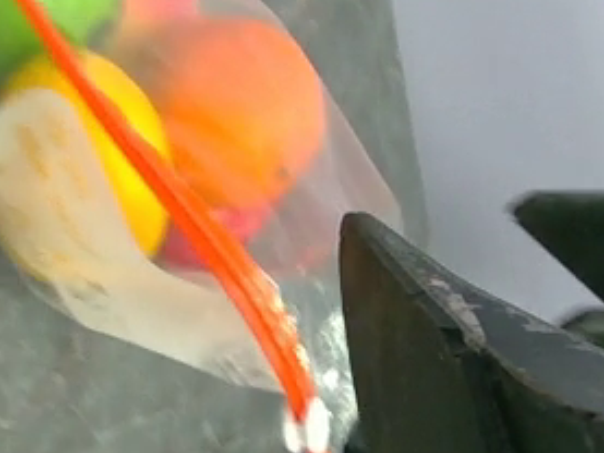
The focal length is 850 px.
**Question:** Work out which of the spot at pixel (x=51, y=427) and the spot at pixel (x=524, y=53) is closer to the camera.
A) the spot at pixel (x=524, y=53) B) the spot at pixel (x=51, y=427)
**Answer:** B

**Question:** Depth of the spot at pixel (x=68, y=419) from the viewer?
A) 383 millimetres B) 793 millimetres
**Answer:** A

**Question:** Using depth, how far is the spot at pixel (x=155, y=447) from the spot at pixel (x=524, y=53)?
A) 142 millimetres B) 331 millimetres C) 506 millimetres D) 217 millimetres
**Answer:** C

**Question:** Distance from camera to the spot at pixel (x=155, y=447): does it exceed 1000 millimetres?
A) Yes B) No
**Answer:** B

